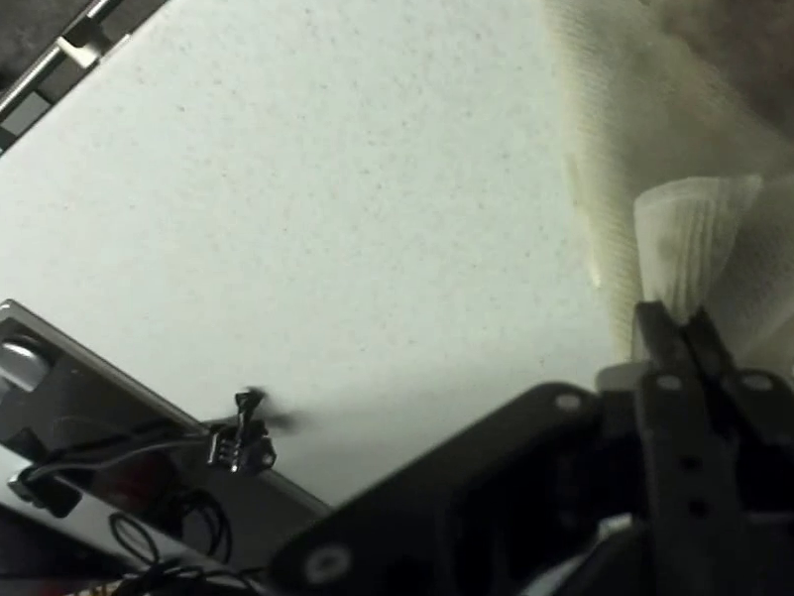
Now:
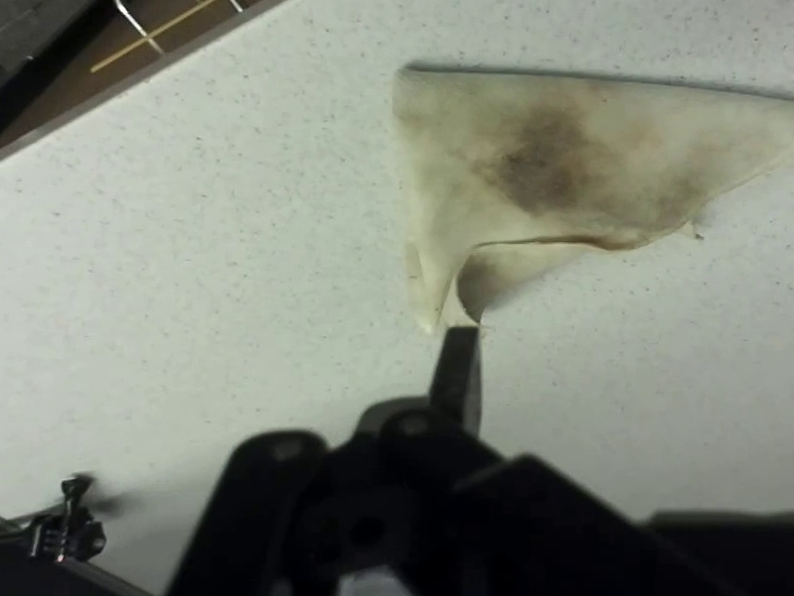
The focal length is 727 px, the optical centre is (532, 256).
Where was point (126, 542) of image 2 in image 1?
[300, 457]
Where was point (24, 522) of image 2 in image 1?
[206, 428]
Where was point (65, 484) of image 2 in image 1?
[239, 396]
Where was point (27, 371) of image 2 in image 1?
[187, 280]
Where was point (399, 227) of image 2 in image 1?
[555, 129]
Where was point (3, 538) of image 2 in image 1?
[194, 440]
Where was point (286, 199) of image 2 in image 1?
[415, 91]
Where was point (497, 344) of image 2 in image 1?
hidden
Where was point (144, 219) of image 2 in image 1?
[266, 116]
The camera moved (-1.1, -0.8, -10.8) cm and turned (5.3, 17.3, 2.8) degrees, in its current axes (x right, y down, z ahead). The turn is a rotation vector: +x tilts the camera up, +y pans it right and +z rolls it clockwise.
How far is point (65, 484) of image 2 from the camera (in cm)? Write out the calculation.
Same point in image 1: (239, 396)
Lens distortion: small
Without the rotation = (239, 396) rotated by (-5.3, -17.3, -2.8) degrees = (-64, 527)
Parallax in x = -64 − 65 = -129 px
Pixels from centre = -64 − 532 = -596 px
Depth = (focal length × move right − pixels from centre × move ahead) ÷ parallax = (727 × (-1.1) − (-596) × (-10.8)) ÷ (-129) = (-799.7 − 6436.8) ÷ (-129) = -7236.5 ÷ (-129) = 56.1 cm
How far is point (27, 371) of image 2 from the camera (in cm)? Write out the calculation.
Same point in image 1: (187, 280)
Lens distortion: small
Without the rotation = (187, 280) rotated by (-5.3, -17.3, -2.8) degrees = (-140, 389)
Parallax in x = -140 − 27 = -167 px
Pixels from centre = -140 − 532 = -672 px
Depth = (focal length × move right − pixels from centre × move ahead) ÷ parallax = (727 × (-1.1) − (-672) × (-10.8)) ÷ (-167) = (-799.7 − 7257.6) ÷ (-167) = -8057.3 ÷ (-167) = 48.2 cm
